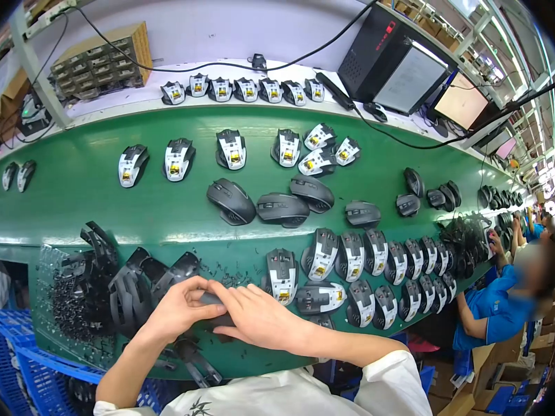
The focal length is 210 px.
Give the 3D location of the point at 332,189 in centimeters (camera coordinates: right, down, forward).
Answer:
(14.6, -5.0, 55.1)

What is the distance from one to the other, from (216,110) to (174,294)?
0.515 metres

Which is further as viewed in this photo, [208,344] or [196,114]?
[196,114]

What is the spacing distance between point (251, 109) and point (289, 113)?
0.399 ft

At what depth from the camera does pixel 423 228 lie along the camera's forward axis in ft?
1.895

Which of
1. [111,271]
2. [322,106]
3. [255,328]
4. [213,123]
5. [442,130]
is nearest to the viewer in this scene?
[255,328]

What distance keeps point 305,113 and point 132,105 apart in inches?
22.13

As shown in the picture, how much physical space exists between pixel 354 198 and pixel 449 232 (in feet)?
1.431

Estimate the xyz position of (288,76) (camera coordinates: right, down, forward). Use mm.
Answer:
(44, -470, 658)

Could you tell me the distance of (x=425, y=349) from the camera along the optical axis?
0.795 m

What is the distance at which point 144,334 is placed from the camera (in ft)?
0.701

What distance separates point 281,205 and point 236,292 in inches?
8.60

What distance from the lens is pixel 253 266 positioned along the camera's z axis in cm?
42.9

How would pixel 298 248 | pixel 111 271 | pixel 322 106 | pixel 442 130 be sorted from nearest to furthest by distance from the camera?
pixel 111 271, pixel 298 248, pixel 322 106, pixel 442 130

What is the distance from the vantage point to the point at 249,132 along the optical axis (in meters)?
0.554

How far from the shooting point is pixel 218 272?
40.5 centimetres

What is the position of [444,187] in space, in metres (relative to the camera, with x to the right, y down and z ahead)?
(0.686, -0.092, 0.672)

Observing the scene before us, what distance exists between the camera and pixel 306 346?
0.259 metres

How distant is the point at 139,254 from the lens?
35.8 cm

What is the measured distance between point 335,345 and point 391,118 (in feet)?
2.814

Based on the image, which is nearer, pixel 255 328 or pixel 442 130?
pixel 255 328

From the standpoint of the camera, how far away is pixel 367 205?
0.517 m

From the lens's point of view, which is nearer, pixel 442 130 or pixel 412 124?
pixel 412 124
